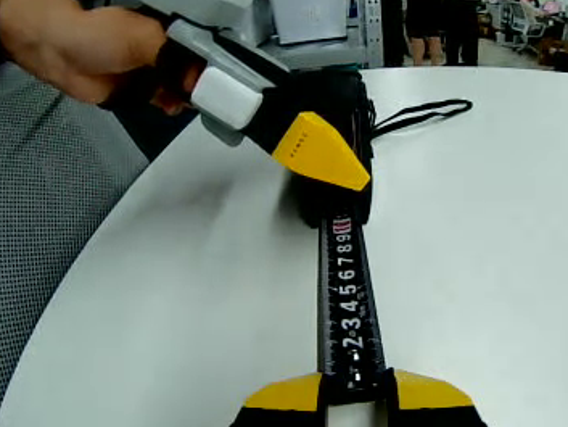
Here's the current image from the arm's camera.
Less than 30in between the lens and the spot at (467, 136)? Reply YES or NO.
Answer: YES
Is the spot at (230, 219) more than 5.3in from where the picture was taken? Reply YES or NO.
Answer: YES
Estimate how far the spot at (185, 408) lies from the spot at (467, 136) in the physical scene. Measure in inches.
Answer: about 11.9in
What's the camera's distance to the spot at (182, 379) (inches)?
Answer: about 5.6in
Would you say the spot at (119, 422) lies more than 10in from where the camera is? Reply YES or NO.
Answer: NO
